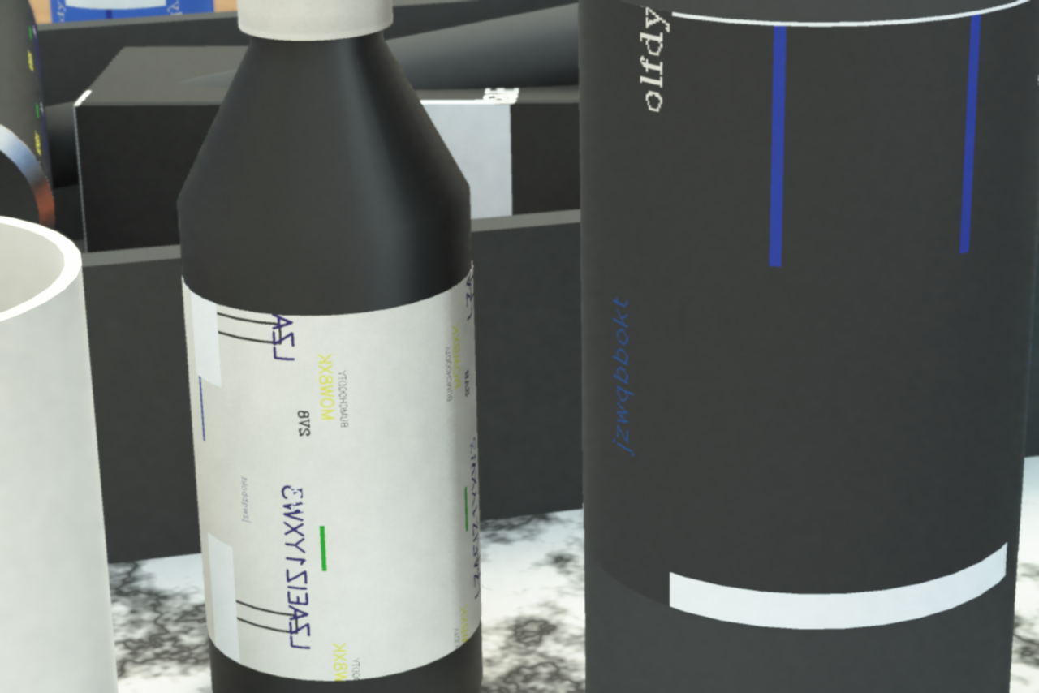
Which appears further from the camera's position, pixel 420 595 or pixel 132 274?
pixel 132 274

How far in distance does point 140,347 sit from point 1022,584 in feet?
0.69

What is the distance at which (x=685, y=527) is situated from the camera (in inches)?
17.56

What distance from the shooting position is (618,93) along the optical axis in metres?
0.43

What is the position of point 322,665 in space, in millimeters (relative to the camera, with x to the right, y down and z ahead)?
(-40, 64, 480)

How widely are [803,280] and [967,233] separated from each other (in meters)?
0.03

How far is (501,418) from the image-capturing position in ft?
1.90

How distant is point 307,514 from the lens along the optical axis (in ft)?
1.54

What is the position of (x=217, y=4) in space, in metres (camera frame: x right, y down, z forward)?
(-0.592, -0.671, 4.670)

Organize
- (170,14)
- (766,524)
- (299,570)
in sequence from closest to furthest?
(766,524) < (299,570) < (170,14)

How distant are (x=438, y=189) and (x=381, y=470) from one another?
56 mm

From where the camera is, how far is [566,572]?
560 mm

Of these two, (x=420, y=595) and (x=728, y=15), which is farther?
(x=420, y=595)

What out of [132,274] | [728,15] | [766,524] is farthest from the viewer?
[132,274]

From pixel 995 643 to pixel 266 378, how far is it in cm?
15.2

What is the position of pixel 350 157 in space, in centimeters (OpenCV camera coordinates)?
(-3.2, -3.6, 45.1)

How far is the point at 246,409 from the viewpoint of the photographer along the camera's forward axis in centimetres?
46.5

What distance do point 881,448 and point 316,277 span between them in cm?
11.0

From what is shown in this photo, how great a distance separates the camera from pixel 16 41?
0.67 meters

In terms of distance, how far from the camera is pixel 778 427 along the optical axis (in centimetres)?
43.1

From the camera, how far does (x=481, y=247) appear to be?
0.56 meters

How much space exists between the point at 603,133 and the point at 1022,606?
17.2cm

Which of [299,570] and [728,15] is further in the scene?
[299,570]
